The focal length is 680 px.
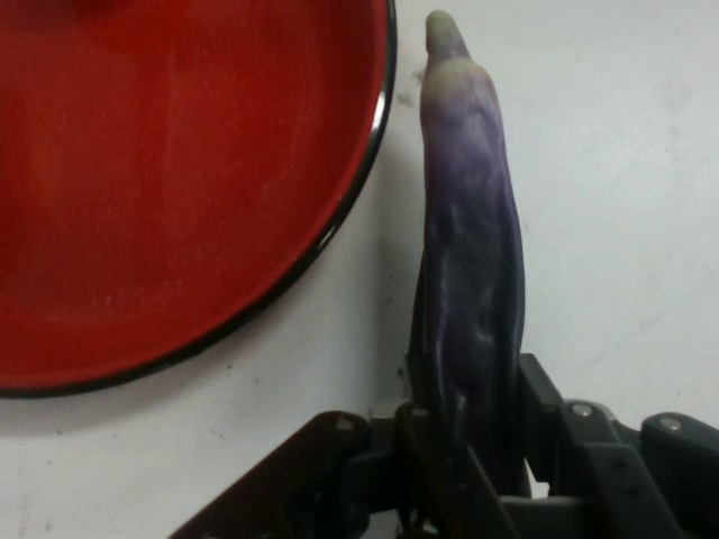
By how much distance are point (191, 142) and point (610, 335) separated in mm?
174

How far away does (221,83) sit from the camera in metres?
0.270

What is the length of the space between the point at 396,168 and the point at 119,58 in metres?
0.119

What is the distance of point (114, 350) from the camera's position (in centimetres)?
23.4

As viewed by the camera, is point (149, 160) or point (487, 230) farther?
point (149, 160)

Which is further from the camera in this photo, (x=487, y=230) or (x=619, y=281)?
(x=619, y=281)

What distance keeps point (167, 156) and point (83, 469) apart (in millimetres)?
120

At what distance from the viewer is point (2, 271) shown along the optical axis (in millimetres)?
258

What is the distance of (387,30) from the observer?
0.239m

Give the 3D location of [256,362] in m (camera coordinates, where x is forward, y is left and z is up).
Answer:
(0.252, 0.038, -0.035)

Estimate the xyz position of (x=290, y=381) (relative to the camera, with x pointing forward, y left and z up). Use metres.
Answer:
(0.250, 0.026, -0.042)

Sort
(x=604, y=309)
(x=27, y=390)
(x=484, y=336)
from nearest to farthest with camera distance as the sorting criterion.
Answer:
(x=484, y=336) < (x=27, y=390) < (x=604, y=309)

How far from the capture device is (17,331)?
24.7cm

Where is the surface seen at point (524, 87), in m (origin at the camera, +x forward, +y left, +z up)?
(0.267, -0.064, 0.071)

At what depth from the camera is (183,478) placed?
9.65 inches

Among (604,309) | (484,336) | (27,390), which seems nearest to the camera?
(484,336)

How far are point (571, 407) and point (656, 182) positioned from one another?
0.151 meters

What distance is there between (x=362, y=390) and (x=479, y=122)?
0.114 m

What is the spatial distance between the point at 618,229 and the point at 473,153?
0.107 meters

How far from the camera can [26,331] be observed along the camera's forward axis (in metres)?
0.247

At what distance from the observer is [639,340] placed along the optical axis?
0.816 ft

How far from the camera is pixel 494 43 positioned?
27.1 centimetres

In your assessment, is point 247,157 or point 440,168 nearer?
point 440,168
